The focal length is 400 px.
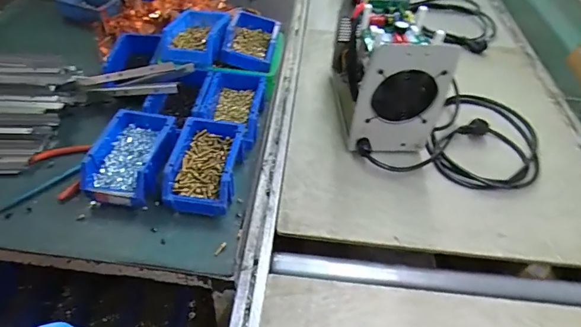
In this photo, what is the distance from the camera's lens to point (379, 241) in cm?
64.5

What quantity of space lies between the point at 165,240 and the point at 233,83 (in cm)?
34.6

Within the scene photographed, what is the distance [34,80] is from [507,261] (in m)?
0.906

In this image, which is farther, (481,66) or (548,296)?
(481,66)

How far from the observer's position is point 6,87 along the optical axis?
2.439 ft

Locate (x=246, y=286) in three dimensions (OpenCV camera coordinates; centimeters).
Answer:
(-6.4, 18.0, 57.9)

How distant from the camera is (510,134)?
2.684ft

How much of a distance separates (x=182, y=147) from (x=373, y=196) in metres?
0.343

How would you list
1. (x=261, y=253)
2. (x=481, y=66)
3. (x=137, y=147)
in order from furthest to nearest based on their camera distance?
1. (x=481, y=66)
2. (x=137, y=147)
3. (x=261, y=253)

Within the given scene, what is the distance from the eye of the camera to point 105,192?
0.618 m

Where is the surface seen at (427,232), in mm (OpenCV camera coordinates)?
(228, 115, 661)

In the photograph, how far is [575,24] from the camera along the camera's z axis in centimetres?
129.6

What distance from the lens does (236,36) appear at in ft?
2.772

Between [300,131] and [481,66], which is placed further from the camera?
[481,66]

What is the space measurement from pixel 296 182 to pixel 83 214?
0.351 meters

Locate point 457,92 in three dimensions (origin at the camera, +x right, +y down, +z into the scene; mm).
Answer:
(375, -160, 891)

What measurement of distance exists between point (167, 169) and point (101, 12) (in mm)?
594

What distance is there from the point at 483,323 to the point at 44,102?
2.672ft

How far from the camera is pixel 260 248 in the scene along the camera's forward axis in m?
0.618

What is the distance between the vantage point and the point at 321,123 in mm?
831

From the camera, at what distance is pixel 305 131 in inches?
31.99

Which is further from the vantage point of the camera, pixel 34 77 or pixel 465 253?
pixel 34 77

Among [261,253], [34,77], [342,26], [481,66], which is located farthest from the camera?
[481,66]
